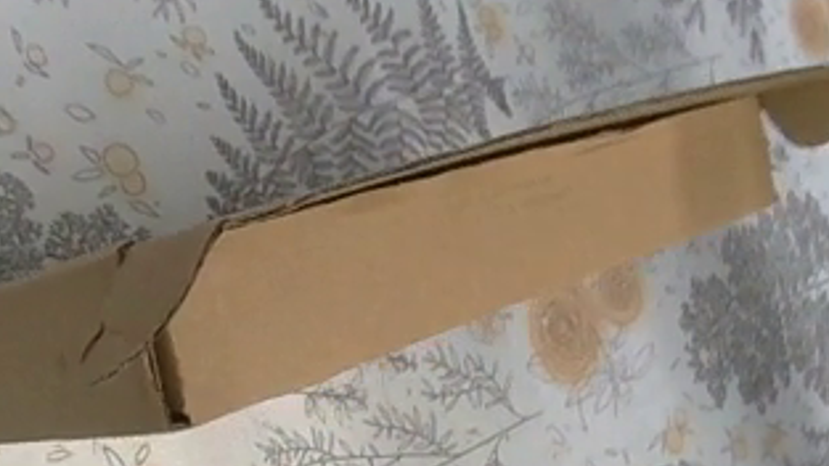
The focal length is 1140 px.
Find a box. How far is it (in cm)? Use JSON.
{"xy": [117, 345], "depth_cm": 17.7}
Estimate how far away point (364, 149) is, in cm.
39.6
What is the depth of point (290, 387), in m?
0.200
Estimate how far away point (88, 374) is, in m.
0.192
